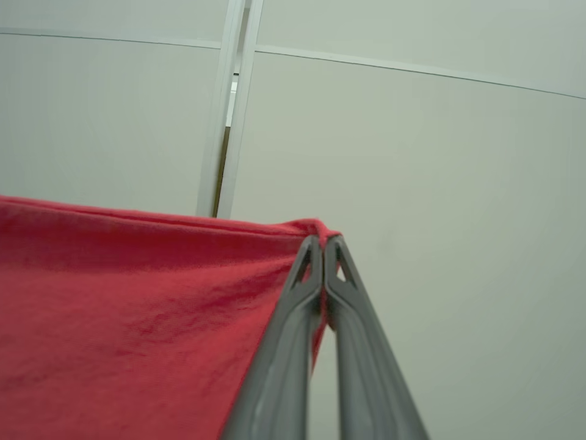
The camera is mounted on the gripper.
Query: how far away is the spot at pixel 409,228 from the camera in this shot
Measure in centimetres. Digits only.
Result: 71.5
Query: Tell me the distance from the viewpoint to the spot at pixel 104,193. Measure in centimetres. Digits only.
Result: 78.0
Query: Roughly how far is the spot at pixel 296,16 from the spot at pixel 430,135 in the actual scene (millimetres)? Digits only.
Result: 466
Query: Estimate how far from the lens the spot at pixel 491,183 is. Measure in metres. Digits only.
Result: 0.713
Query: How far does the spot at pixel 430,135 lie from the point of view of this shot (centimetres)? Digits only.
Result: 73.1
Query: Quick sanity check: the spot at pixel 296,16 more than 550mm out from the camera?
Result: yes
